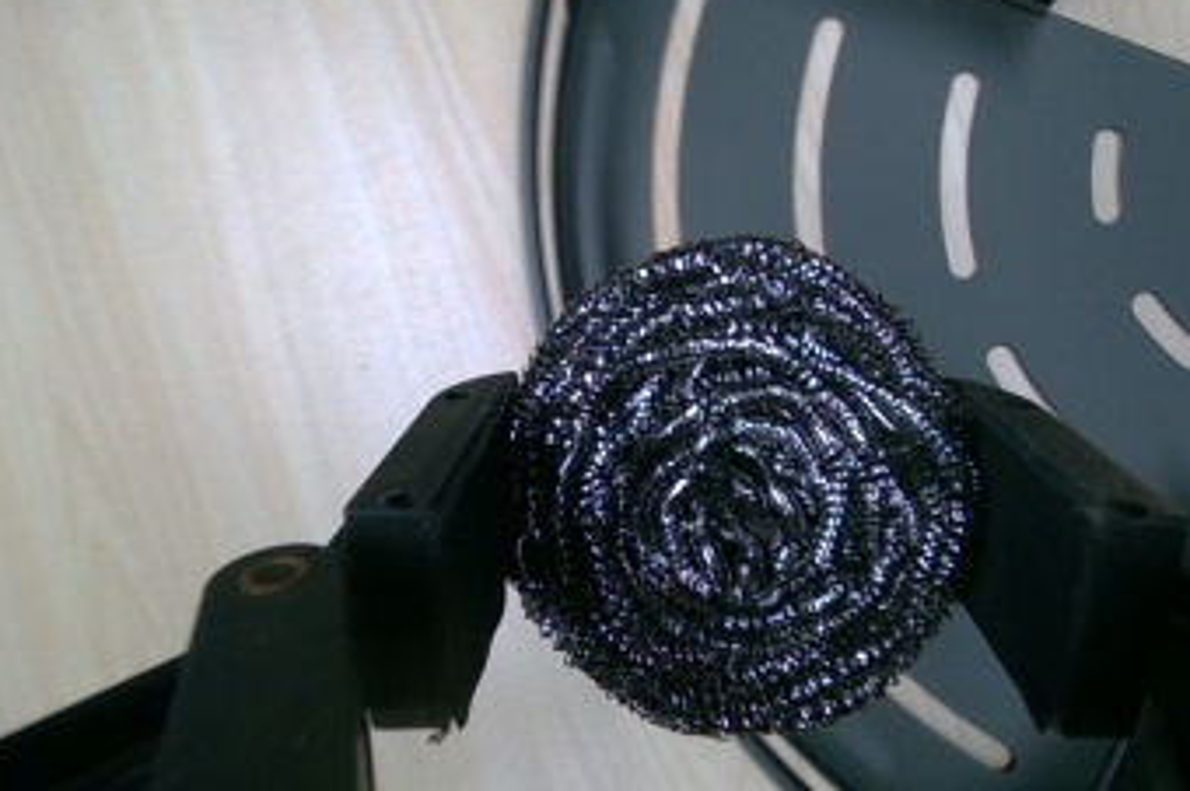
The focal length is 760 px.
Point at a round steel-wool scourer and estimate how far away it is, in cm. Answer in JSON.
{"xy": [747, 470], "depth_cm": 7.2}
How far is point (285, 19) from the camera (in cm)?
23.1
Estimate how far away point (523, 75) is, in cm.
22.3
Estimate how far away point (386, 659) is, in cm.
6.2
